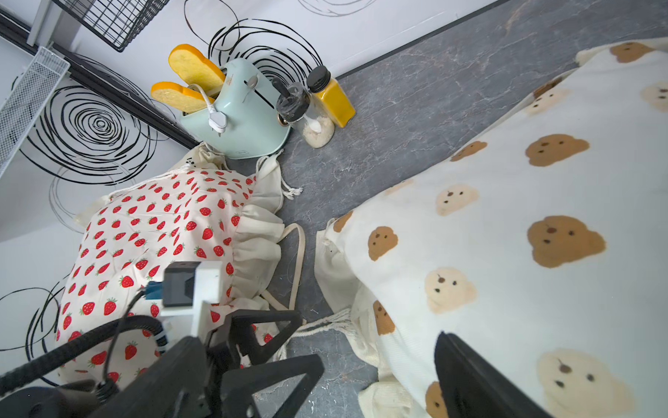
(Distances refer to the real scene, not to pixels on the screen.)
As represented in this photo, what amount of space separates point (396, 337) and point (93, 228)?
22.04 inches

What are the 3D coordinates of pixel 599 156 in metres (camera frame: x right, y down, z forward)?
(0.204, -0.038, 0.204)

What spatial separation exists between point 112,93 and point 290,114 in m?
0.637

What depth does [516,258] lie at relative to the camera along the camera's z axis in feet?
0.641

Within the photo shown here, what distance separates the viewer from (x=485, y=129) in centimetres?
34.0

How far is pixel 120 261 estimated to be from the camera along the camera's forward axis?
14.87 inches

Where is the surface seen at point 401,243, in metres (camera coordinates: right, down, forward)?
(0.065, 0.032, 0.251)

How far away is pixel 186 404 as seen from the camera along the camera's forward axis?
0.082 m

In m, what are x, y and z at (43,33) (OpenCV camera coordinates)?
(-0.653, -0.366, 0.514)

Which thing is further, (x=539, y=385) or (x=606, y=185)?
(x=606, y=185)

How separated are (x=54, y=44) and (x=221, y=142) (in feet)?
1.596

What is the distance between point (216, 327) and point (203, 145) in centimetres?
58.8

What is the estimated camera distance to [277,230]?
1.529ft

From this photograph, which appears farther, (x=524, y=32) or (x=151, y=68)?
(x=151, y=68)

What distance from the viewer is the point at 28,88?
50.8 cm

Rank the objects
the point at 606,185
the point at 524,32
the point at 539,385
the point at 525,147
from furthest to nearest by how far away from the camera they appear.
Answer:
the point at 524,32 > the point at 525,147 > the point at 606,185 > the point at 539,385

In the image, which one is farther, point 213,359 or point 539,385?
point 213,359

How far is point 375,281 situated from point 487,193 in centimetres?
12.9

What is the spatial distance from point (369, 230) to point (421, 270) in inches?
2.75

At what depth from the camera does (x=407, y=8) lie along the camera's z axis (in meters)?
0.469

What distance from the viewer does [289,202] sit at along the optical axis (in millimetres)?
504

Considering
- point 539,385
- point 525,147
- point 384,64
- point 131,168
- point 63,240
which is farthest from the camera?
point 131,168

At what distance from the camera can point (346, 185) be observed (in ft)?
1.462
